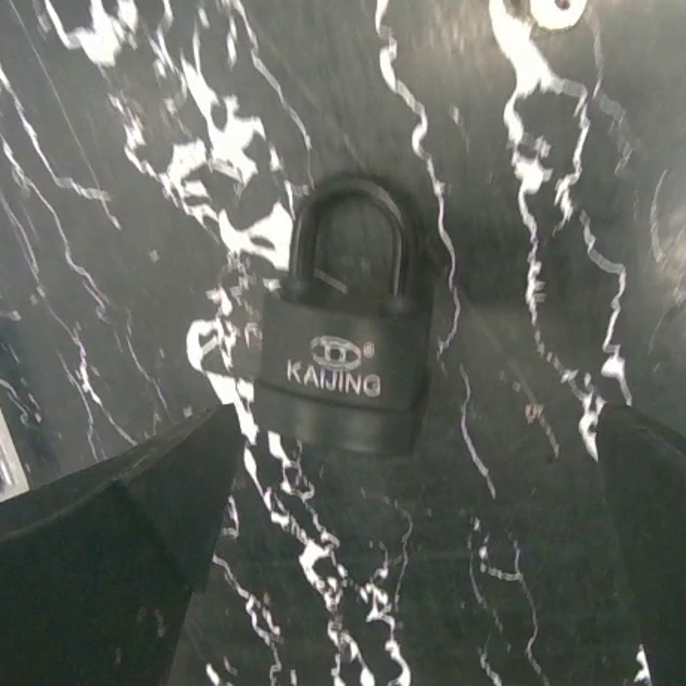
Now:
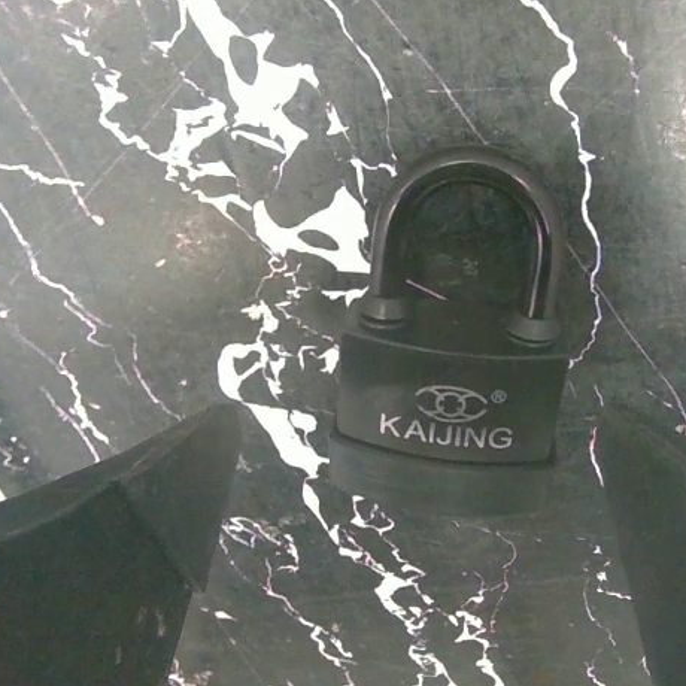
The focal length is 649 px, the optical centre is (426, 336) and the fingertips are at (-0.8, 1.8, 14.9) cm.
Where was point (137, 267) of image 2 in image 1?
[138, 259]
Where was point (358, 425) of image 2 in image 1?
[272, 371]
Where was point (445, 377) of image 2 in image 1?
[331, 331]
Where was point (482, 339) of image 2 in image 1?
[359, 305]
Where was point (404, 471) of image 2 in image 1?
[303, 413]
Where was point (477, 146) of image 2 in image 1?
[362, 176]
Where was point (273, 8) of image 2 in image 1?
[239, 83]
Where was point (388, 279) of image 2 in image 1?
[302, 263]
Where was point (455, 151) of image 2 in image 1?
[346, 177]
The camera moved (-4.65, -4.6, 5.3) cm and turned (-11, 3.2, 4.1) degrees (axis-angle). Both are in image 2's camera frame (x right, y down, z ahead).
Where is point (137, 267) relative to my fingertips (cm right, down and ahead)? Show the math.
Match in image 1: (138, 259)
Lens distortion: small
With the camera's turn undone = (138, 259) rotated by (11, -3.2, -4.1) degrees = (71, 148)
Disparity in y = 148 - 267 = -119 px
Pixels from centre = 148 - 336 = -188 px
Depth = (focal length * move down - pixels from centre * move ahead) / disparity = (649 * (-4.6) - (-188) * 5.3) / (-119) = (-2985.4 - (-996.4)) / (-119) = -1989 / (-119) = 16.7 cm
Right of the camera = (x - centre x) * depth / focal length = (137 - 426) * 16.7 / 649 = -7.4 cm
Down from the camera = (y - centre y) * depth / focal length = (267 - 336) * 16.7 / 649 = -1.8 cm
From the fingertips = (right, down, depth) - fingertips = (-7.4, -1.8, 16.7) - (-0.8, 1.8, 14.9) = (-6.6, -3.6, 1.8) cm
Between the fingers? no
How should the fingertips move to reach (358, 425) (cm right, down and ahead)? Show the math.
Match in image 1: (272, 371)
Lens distortion: small
With the camera's turn undone = (272, 371) rotated by (11, -3.2, -4.1) degrees = (230, 258)
Disparity in y = 258 - 425 = -167 px
Pixels from centre = 258 - 336 = -78 px
Depth = (focal length * move down - pixels from centre * move ahead) / disparity = (649 * (-4.6) - (-78) * 5.3) / (-167) = (-2985.4 - (-413.4)) / (-167) = -2572 / (-167) = 15.4 cm
Right of the camera = (x - centre x) * depth / focal length = (358 - 426) * 15.4 / 649 = -1.6 cm
Down from the camera = (y - centre y) * depth / focal length = (425 - 336) * 15.4 / 649 = 2.1 cm
From the fingertips = (right, down, depth) - fingertips = (-1.6, 2.1, 15.4) - (-0.8, 1.8, 14.9) = (-0.8, 0.3, 0.5) cm
Between the fingers? yes
